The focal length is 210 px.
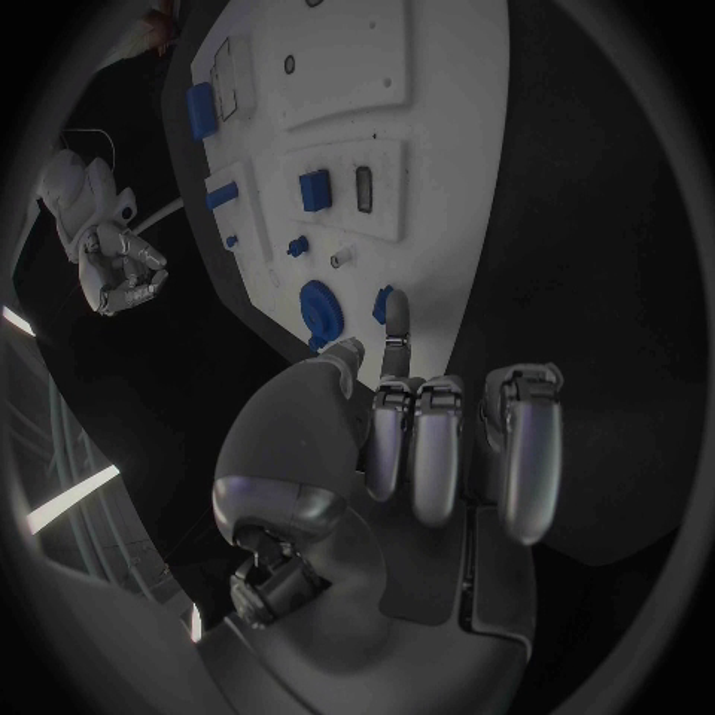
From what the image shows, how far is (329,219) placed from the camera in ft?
0.476

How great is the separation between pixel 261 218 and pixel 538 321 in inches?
11.08

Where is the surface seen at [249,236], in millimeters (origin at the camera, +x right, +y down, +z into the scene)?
(-145, -128, 222)

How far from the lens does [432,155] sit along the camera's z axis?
8.6cm

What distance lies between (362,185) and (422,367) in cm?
13.1

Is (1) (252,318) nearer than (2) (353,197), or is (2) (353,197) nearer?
(2) (353,197)

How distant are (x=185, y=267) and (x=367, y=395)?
4.282 ft

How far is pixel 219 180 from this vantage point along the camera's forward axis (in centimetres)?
19.3

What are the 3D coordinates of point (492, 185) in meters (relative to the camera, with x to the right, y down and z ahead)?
(0.069, -0.072, 0.076)

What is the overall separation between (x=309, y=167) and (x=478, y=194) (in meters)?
0.121

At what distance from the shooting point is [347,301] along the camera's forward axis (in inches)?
7.79

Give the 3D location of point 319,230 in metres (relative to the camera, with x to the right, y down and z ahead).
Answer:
(-0.038, -0.094, 0.168)

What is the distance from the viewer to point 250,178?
17.2 centimetres

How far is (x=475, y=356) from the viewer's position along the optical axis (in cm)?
14.5

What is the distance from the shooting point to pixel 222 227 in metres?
0.256

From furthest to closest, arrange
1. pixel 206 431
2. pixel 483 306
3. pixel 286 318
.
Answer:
1. pixel 206 431
2. pixel 286 318
3. pixel 483 306

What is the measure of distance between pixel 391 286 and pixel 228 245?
0.831 ft

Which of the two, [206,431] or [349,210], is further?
[206,431]

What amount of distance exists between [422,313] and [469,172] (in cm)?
8.9

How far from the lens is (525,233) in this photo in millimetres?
81

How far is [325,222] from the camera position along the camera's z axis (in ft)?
0.490

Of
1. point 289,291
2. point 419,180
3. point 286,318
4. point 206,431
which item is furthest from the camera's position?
point 206,431
